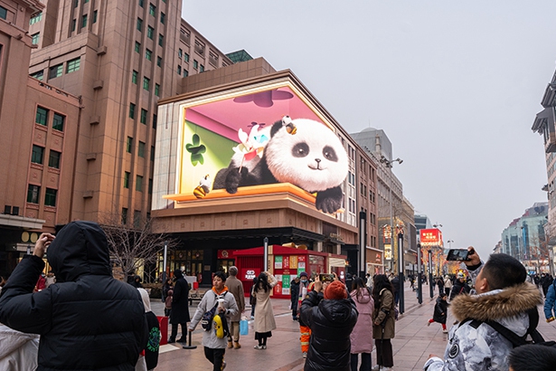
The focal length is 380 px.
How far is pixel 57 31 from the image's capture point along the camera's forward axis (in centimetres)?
4352

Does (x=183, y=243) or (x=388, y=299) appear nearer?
(x=388, y=299)

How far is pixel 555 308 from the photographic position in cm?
723

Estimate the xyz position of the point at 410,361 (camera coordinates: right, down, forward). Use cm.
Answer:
(291, 385, 800)

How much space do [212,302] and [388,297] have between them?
331 cm

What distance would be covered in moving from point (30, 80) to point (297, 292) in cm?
3035

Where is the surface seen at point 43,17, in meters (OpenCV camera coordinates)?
(-26.20, -18.59, 46.03)

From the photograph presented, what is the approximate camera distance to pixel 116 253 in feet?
100

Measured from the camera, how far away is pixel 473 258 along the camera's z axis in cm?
442

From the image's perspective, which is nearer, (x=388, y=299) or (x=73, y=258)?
(x=73, y=258)

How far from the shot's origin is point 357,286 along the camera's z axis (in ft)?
21.6

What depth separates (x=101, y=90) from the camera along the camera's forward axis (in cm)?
3822

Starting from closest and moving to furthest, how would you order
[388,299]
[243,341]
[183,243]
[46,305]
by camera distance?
1. [46,305]
2. [388,299]
3. [243,341]
4. [183,243]

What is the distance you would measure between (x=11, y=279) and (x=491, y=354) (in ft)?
9.07

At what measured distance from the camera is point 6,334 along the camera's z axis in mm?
2158

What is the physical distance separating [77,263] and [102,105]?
3930 cm

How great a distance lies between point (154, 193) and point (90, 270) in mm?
38341

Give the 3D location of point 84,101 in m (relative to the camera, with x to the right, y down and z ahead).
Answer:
(-18.08, -7.67, 37.60)

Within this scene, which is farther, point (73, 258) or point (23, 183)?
point (23, 183)

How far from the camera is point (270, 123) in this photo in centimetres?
3645

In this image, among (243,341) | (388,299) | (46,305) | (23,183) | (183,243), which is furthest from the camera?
(183,243)

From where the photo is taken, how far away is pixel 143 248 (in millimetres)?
34197

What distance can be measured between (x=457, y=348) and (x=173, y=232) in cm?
3596
